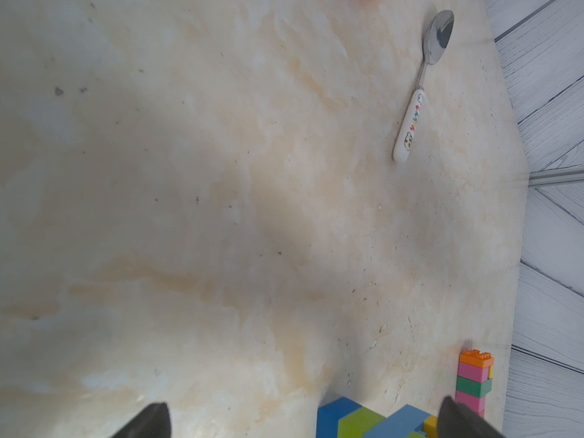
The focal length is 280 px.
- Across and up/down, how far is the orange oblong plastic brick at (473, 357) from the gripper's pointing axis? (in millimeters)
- The in-plane displacement from the gripper axis to the orange oblong plastic brick at (473, 357) amounts to 251 mm right and 224 mm down.
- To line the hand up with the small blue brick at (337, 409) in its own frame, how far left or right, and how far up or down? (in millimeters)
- The in-plane displacement from the gripper axis to the small blue brick at (337, 409) amounts to 29 mm right and 102 mm down.
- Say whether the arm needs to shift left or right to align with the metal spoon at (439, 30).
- Right, I think.
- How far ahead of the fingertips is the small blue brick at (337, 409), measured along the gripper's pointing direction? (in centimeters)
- Around 7.5 cm forward.
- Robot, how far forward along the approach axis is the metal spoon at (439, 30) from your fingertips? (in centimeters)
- Roughly 30.0 cm.
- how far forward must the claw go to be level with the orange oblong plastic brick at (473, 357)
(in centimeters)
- 23.7 cm more.
